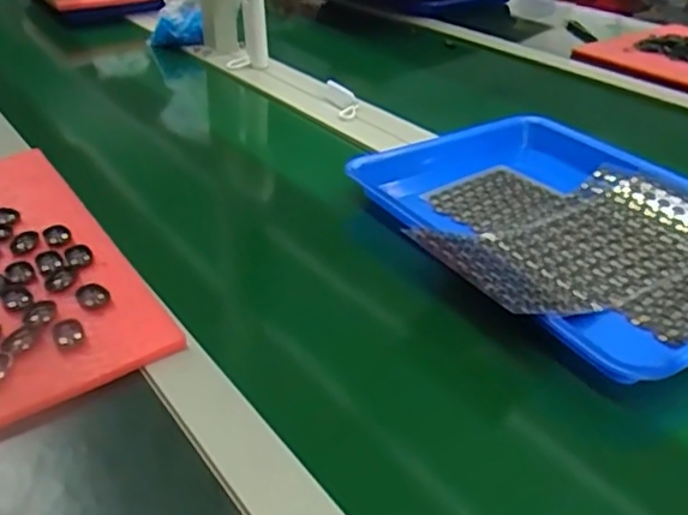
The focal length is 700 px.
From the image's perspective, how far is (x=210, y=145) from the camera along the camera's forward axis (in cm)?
113.1

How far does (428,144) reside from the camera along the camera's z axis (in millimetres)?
703

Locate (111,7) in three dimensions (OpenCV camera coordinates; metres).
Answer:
(-0.405, -0.435, 1.171)

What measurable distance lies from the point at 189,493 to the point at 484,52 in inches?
36.10

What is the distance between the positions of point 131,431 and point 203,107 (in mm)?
724

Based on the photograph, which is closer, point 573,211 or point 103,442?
point 103,442

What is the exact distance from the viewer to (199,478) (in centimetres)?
39.0

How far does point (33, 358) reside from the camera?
0.450 m

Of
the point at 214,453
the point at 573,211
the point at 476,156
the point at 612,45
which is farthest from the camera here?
the point at 612,45

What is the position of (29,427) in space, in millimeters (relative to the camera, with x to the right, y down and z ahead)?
(-189, 102, 413)

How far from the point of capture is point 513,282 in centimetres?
50.4

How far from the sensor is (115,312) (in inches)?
19.16

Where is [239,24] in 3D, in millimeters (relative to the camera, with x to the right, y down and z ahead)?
(-155, -346, 1013)

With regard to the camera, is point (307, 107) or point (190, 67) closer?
point (307, 107)

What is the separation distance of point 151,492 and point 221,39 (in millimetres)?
837

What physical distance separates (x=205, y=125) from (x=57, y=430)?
0.735 meters

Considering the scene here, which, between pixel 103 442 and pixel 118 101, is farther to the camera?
pixel 118 101

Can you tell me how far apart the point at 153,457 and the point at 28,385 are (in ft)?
0.322

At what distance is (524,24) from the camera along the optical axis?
1.339m

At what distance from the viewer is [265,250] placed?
4.017 feet

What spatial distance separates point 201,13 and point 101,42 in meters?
0.280

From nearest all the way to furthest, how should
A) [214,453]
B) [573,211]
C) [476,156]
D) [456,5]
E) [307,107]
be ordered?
[214,453] → [573,211] → [476,156] → [307,107] → [456,5]

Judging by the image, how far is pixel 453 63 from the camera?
3.723ft
